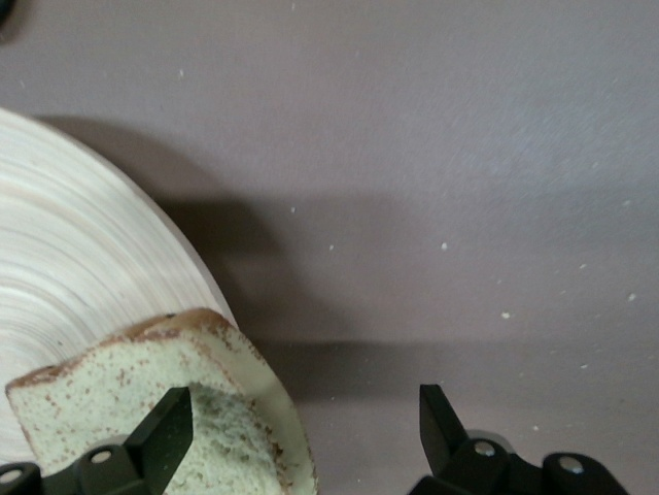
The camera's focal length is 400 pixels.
Relative distance to fingertips: is the plate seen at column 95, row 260 or the bread closer? The bread
